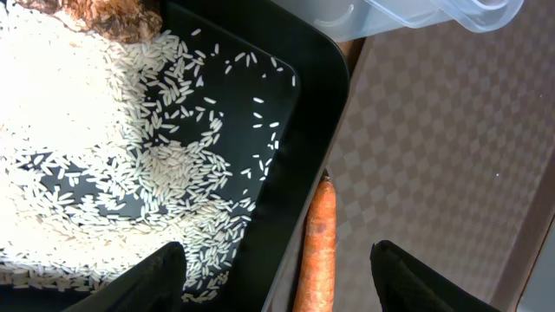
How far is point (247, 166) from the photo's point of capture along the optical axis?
0.178 meters

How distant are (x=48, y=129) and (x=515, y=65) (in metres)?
0.357

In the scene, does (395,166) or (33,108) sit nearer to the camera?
(33,108)

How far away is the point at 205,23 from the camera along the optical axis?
15.4 cm

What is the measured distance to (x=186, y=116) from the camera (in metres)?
0.159

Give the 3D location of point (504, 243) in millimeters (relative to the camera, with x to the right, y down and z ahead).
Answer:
(243, 93, 301)

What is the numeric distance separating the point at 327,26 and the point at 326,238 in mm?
139

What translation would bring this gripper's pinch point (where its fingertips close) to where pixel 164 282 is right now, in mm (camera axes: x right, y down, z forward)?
(-31, 2, -17)

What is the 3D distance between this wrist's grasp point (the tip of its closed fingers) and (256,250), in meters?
0.084

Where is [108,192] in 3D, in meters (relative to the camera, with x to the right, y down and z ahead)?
(-0.092, 0.020, 0.151)

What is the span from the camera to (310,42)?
0.478ft

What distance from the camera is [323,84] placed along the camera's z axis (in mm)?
163

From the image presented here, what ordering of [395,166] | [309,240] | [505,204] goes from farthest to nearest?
1. [505,204]
2. [395,166]
3. [309,240]

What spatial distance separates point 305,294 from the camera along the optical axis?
0.190 meters

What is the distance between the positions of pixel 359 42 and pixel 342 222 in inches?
5.11

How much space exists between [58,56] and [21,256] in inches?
4.01

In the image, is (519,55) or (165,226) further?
(519,55)

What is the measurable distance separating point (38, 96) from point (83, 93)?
0.018 metres

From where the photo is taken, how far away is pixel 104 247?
0.502 ft

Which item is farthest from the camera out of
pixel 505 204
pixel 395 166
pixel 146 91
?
pixel 505 204

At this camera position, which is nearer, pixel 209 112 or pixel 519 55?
pixel 209 112

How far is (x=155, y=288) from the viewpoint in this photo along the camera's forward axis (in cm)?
7.3

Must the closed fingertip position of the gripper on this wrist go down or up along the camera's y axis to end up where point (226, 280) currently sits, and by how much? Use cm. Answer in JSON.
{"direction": "down", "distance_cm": 4.9}

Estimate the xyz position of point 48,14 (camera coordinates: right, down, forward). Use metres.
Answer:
(-0.098, -0.061, 0.119)

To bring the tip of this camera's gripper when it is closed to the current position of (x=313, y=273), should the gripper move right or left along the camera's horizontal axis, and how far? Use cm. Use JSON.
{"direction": "right", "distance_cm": 2.4}

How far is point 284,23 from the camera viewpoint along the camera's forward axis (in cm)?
13.9

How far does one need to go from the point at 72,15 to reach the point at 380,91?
184mm
